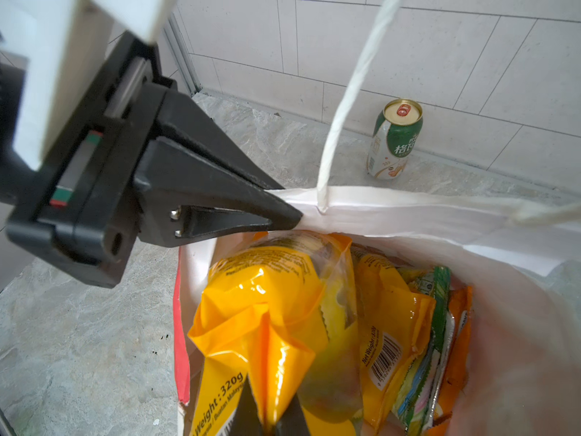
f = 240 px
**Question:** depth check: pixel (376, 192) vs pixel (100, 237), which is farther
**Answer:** I'd go with pixel (376, 192).

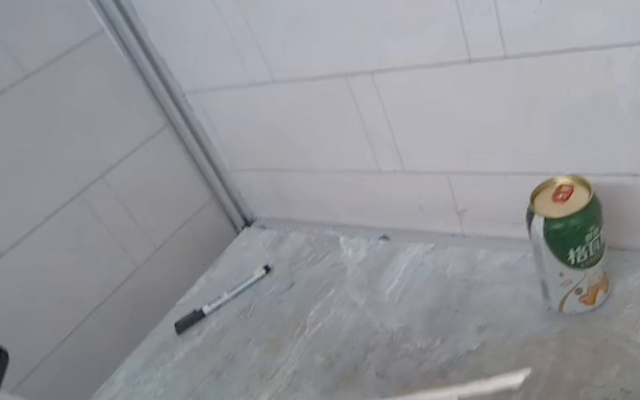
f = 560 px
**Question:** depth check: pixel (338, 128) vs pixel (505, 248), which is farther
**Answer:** I'd go with pixel (338, 128).

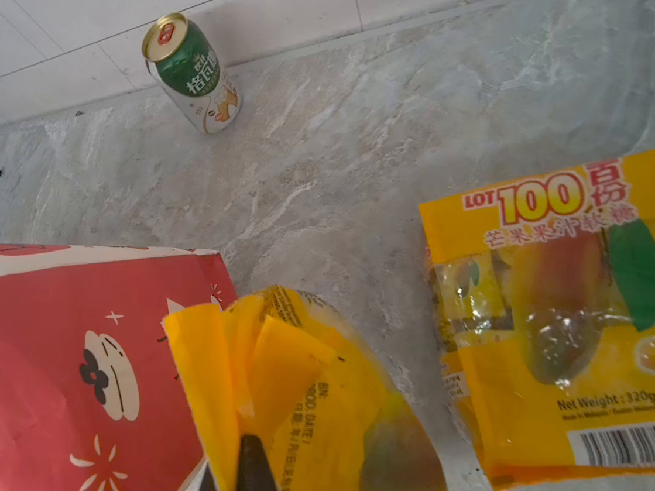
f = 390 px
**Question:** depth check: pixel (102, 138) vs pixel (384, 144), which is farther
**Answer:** I'd go with pixel (102, 138).

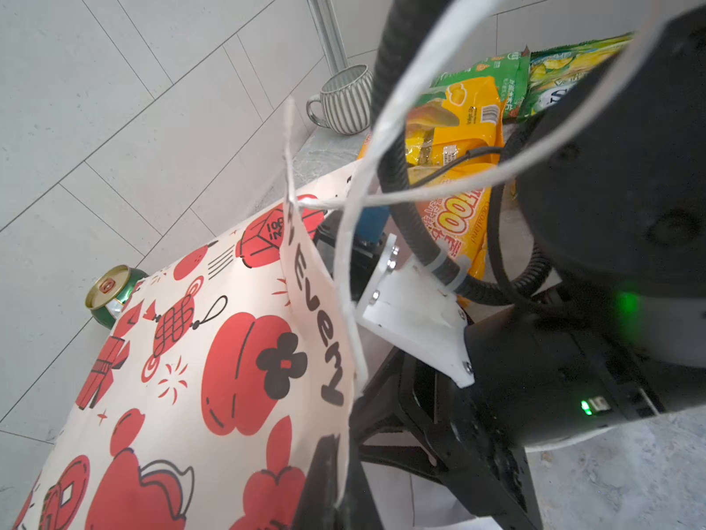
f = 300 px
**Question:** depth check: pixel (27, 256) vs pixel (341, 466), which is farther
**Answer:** I'd go with pixel (27, 256).

